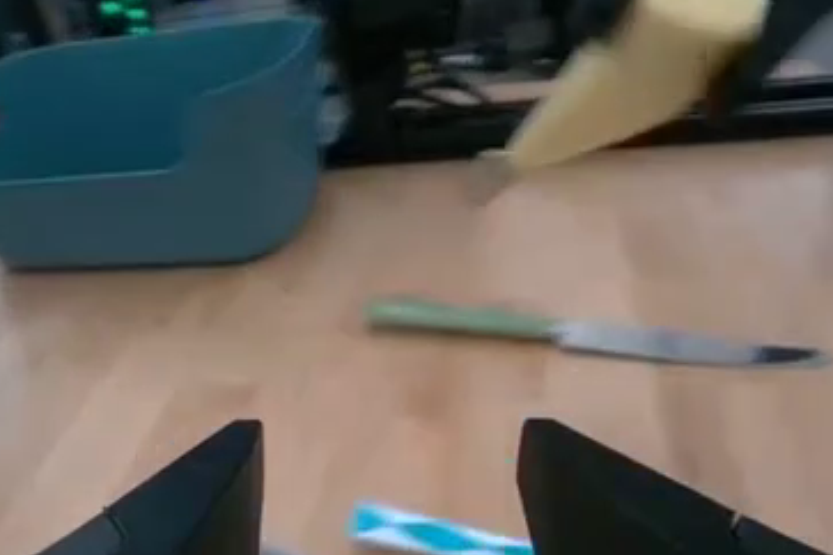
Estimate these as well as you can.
Operator: Suppose this photo were printed on window glass so it reads correctly from indoors. Seen from outdoors, is the green-handled knife at pixel column 593, row 338 to the left or right of the pale green handle at pixel column 421, row 315?
Robot: left
Operator: After releasing the pale green handle at pixel column 421, row 315, which way in the camera image should the wrist move to get to the green-handled knife at pixel column 593, row 338, right or left?
Robot: right
